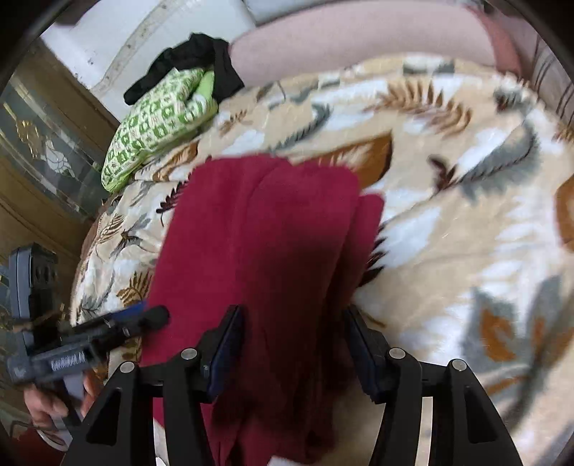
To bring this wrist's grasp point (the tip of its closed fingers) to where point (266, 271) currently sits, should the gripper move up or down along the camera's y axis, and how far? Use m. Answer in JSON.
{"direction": "up", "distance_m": 0.027}

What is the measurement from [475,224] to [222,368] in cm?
20.6

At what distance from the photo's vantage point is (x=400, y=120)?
0.746 feet

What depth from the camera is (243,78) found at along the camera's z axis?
406 millimetres

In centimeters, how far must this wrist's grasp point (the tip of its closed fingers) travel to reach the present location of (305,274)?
2.8

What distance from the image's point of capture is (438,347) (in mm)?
116

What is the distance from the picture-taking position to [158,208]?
0.38 meters

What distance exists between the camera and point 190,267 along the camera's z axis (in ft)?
0.55

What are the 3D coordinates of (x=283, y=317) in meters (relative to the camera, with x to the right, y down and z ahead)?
(-0.002, 0.033, 0.115)

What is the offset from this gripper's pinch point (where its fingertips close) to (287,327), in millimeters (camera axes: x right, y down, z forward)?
(-2, 2, -17)

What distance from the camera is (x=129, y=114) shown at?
43.4 centimetres

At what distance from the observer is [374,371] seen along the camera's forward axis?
0.07 metres

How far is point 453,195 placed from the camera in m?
0.16

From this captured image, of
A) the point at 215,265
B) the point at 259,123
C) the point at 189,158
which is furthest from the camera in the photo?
the point at 189,158

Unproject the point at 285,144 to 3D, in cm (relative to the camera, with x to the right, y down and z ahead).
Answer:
(-0.4, -16.1, 29.7)

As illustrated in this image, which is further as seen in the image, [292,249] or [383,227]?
[383,227]

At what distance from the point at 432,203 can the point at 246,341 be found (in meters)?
0.18

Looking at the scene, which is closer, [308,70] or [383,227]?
[383,227]

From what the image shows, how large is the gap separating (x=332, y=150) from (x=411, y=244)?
160mm

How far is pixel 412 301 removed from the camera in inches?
5.49

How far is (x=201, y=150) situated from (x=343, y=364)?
0.47m

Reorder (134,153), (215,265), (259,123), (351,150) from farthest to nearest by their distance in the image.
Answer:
1. (134,153)
2. (259,123)
3. (351,150)
4. (215,265)

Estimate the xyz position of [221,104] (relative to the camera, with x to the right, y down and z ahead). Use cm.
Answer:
(-17.7, -39.7, 46.9)

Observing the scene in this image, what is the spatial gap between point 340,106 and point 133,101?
66.0cm

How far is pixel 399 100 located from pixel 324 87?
0.565 feet

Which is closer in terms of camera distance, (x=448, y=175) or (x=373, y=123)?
(x=448, y=175)

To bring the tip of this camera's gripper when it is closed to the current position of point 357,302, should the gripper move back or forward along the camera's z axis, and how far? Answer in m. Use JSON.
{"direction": "forward", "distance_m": 0.030}
